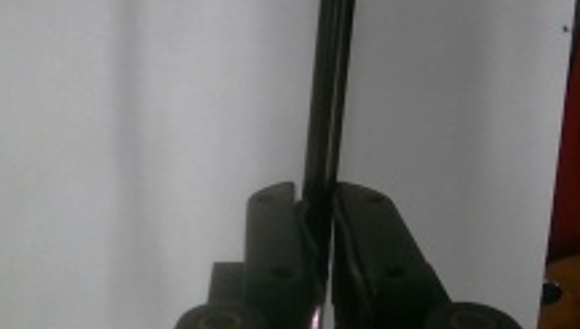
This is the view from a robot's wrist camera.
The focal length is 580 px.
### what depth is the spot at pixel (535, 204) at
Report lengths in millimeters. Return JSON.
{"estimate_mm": 175}

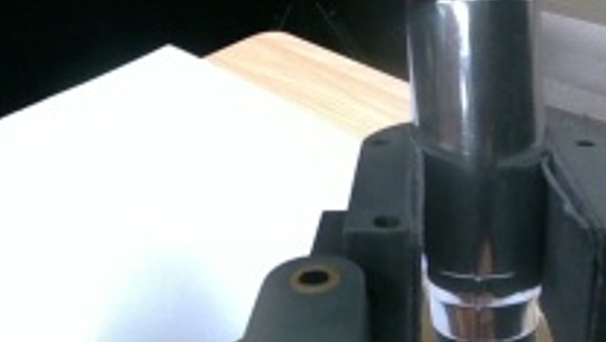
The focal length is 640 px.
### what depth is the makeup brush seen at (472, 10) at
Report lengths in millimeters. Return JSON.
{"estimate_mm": 88}

